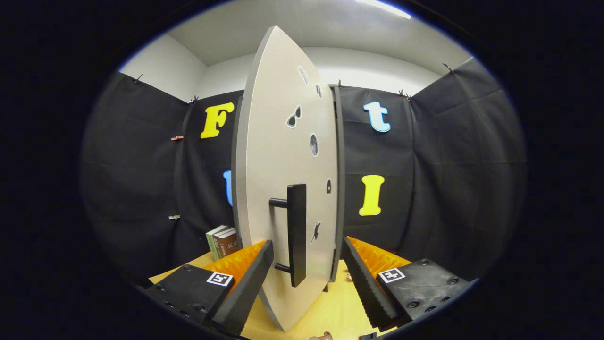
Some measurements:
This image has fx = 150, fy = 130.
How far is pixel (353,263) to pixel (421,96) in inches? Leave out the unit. 49.0
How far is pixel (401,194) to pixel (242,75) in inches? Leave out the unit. 72.5
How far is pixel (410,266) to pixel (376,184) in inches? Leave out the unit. 33.4
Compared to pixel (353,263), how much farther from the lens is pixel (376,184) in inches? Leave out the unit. 28.9
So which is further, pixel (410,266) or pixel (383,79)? pixel (383,79)
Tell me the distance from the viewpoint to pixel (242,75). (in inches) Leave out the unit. 45.7
